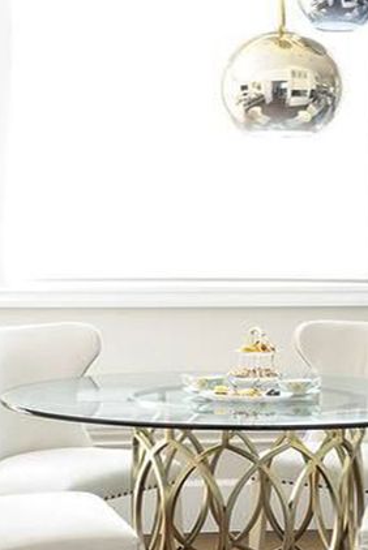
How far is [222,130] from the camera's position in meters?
5.27

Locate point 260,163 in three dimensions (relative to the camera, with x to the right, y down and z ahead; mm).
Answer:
(324, -473, 5291)

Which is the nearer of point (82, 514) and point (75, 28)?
point (82, 514)

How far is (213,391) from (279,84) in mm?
958

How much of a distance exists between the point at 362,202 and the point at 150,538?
1.93 metres

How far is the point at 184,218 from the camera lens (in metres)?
5.26

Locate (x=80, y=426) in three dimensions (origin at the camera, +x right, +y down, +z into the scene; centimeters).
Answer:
(-36, 53, 430)

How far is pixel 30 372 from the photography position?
429cm

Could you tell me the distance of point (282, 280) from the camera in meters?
5.28

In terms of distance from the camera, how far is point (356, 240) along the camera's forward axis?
535 centimetres

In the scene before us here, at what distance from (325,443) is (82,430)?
1067 mm

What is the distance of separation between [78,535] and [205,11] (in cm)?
278

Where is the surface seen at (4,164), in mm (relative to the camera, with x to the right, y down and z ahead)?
(-736, -452, 5125)

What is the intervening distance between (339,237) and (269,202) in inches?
13.5

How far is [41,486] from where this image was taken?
3789mm

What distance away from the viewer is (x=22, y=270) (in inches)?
204

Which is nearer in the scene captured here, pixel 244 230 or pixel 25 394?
pixel 25 394

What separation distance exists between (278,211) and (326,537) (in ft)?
6.21

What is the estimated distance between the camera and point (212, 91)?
17.2 feet

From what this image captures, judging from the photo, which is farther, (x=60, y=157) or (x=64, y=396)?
(x=60, y=157)

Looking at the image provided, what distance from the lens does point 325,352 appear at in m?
4.49
